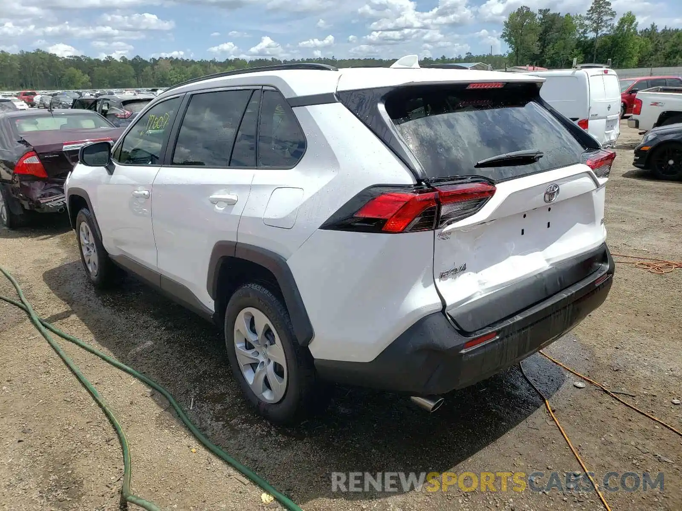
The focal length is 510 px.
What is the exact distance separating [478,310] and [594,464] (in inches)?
41.7

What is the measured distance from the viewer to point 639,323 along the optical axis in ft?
12.8

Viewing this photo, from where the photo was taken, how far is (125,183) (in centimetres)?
391

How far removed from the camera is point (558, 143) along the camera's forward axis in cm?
273

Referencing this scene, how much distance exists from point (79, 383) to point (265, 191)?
1983 mm

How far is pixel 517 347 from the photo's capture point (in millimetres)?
2332

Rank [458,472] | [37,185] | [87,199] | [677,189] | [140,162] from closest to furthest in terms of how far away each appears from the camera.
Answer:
[458,472] → [140,162] → [87,199] → [37,185] → [677,189]

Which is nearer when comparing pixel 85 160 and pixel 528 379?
pixel 528 379

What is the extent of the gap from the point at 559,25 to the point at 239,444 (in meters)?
90.2

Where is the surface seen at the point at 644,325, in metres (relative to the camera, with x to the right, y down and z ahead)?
(2.30, 0.54, 3.87)

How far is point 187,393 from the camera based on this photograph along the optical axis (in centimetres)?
325

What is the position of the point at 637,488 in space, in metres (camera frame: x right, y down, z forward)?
(1.37, 1.08, 2.35)

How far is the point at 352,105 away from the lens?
2305mm

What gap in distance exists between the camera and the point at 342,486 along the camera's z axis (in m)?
2.43

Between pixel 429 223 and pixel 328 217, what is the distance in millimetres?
449

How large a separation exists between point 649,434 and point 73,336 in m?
4.04

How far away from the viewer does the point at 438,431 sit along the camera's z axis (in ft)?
9.14

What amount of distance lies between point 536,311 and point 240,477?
5.39ft

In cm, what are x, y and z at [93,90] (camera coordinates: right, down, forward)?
(-3222, -2145, 6625)

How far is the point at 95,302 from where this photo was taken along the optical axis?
4766 mm

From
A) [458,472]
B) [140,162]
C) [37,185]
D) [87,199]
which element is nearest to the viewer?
[458,472]

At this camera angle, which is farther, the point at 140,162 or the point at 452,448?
the point at 140,162

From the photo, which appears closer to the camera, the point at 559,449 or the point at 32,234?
the point at 559,449
